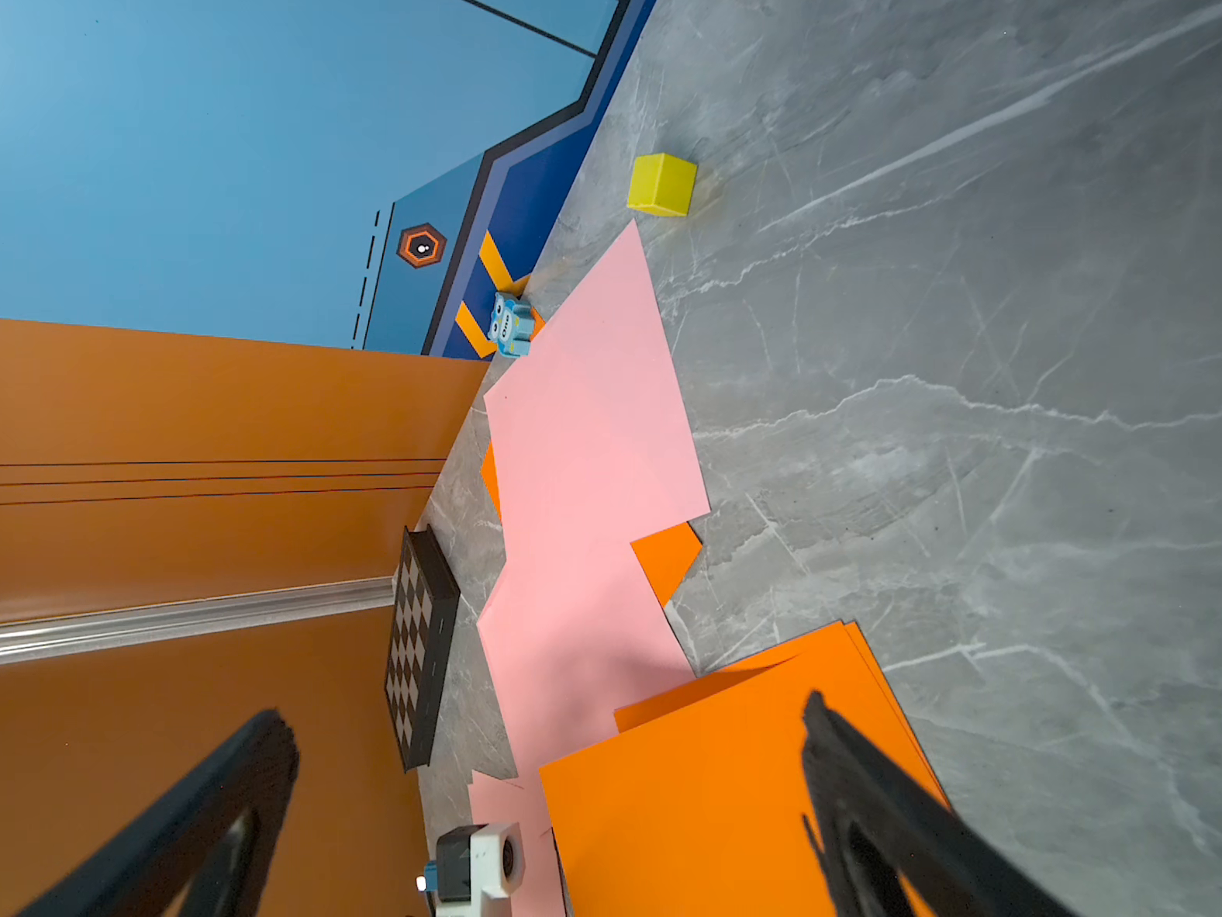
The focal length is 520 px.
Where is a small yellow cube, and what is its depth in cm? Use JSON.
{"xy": [661, 188], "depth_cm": 32.8}
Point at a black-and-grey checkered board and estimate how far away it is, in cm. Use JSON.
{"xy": [423, 624], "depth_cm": 72.0}
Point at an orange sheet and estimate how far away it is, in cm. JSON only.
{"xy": [677, 805], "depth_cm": 30.1}
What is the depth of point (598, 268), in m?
0.431
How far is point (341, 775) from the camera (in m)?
0.876
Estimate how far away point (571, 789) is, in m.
0.341
